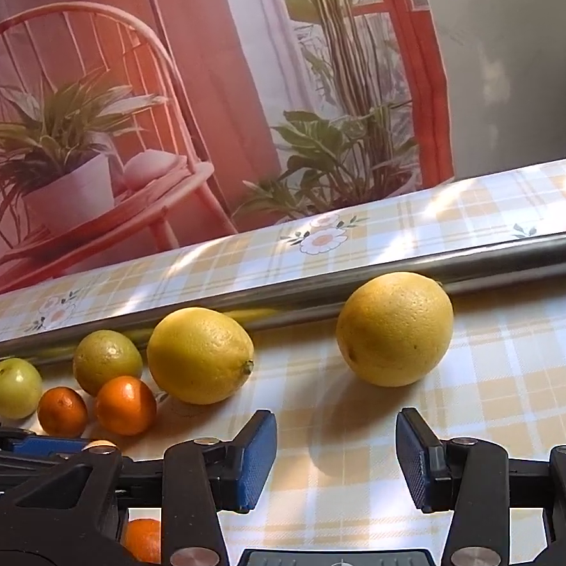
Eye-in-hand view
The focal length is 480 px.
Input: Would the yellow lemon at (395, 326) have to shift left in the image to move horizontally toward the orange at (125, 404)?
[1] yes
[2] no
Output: 1
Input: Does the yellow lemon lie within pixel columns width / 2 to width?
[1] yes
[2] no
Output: 1
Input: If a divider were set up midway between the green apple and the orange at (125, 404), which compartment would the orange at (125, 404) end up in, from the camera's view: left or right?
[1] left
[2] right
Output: 2
